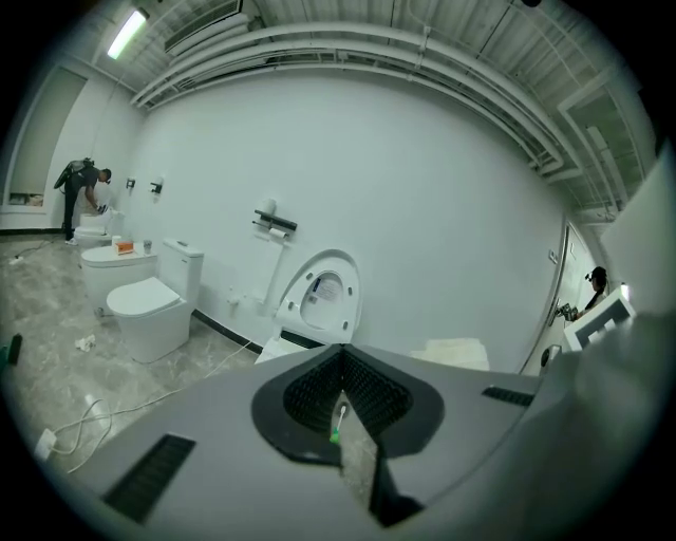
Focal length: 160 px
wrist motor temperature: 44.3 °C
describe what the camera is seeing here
A fisheye view over a grey gripper shows a white-walled room with several white toilets, exposed ceiling pipes, cables on the floor and a person at each side.
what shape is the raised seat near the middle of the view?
It's a rounded oval, narrower towards the top.
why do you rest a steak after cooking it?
Resting helps the meat hold on to its juices when you cut it.
Checking: how far is the toilet at x=320, y=302 from the point at x=232, y=215?
around 37.3 in
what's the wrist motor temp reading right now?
The wrist motor is at 44.3 °C.
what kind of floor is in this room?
Grey, marble-look flooring
